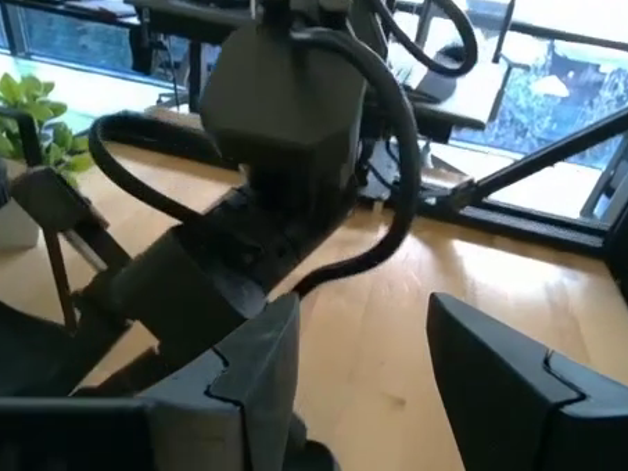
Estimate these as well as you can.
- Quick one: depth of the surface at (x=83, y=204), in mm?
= 209
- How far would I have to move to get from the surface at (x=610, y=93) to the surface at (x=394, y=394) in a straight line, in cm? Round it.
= 312
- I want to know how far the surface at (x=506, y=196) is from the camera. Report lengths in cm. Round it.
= 64
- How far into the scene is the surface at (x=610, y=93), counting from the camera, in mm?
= 2732
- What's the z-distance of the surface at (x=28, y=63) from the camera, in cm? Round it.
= 357
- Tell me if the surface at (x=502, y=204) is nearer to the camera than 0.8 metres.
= yes
